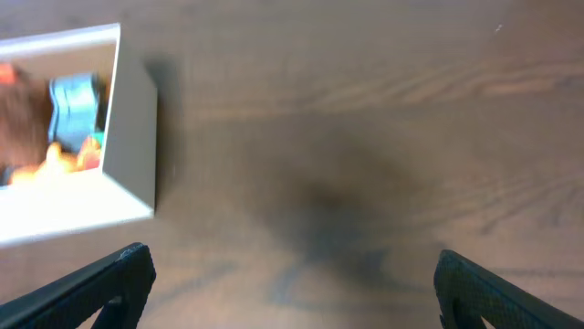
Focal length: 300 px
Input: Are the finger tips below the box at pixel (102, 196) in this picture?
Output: Yes
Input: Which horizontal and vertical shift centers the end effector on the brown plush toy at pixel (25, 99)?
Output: 10.9 inches to the left, then 0.2 inches up
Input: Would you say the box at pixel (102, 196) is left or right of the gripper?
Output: Left
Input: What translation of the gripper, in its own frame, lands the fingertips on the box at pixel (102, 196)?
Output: 6.7 inches to the left, then 2.7 inches down, then 6.2 inches forward
